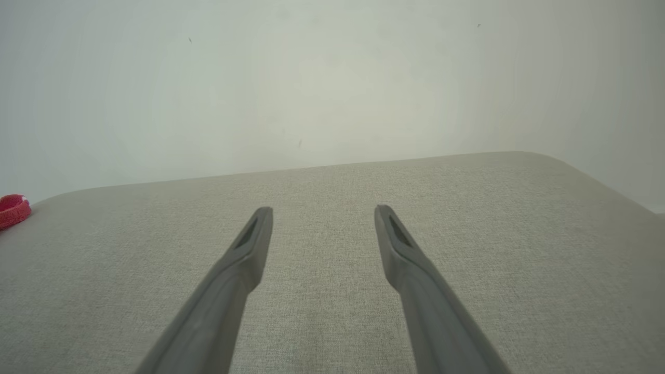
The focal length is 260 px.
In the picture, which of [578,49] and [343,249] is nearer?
[343,249]

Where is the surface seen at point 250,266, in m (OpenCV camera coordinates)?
(-0.028, 0.020, 0.084)

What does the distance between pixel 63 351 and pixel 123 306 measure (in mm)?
53

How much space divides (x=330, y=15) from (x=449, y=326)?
0.592 metres

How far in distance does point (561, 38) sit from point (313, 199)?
59.2 centimetres

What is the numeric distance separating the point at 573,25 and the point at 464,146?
0.296m

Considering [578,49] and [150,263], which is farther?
[578,49]

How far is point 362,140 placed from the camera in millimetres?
615

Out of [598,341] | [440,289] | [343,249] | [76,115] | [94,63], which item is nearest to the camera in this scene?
[440,289]

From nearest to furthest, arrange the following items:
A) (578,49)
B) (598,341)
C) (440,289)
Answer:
(440,289) < (598,341) < (578,49)

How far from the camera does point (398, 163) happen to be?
45.4 centimetres

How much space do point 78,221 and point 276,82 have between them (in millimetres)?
443

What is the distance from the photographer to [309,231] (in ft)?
0.947

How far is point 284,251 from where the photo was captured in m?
0.264

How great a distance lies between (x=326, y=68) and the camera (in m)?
0.540

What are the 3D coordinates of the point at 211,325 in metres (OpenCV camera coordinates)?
(-0.030, 0.029, 0.061)

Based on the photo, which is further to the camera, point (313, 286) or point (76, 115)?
point (76, 115)

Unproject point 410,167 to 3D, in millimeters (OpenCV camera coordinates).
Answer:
(128, -67, 424)

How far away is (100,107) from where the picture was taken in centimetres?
61.2

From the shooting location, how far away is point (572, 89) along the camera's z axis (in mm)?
520

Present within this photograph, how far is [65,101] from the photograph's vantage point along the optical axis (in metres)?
0.607

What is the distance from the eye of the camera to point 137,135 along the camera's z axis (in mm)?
644

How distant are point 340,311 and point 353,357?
36 millimetres
